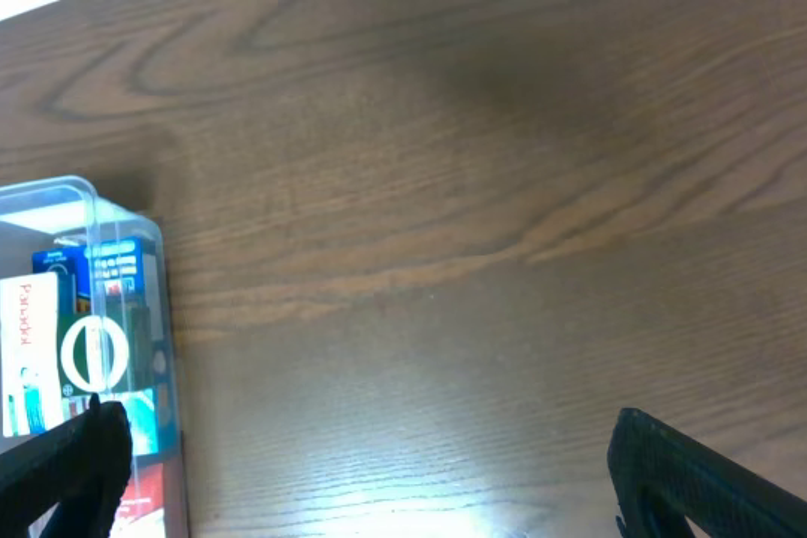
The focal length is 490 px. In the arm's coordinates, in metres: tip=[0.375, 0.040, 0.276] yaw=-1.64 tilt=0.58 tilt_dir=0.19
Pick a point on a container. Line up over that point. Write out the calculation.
Container: pixel (9, 232)
Going straight down, the gripper lands at: (431, 359)
Gap right in the image ~ -0.332 m
Gap up in the image ~ 0.095 m
Image right, in the arm's axes = (cos(yaw), sin(yaw)) = (cos(-1.64), sin(-1.64)) = (-0.069, -0.998)
Image up, in the arm's axes = (-sin(yaw), cos(yaw)) = (0.998, -0.069)
Move = gap right * image right + gap up * image up = -0.332 * (-0.069, -0.998) + 0.095 * (0.998, -0.069) = (0.118, 0.325) m
New position = tip + move = (0.375, 0.040) + (0.118, 0.325) = (0.493, 0.365) m
Distance to move = sqrt(0.118**2 + 0.325**2) = 0.346 m
Lined up to begin with (within 0.02 m)? 0.346 >= 0.02, so no
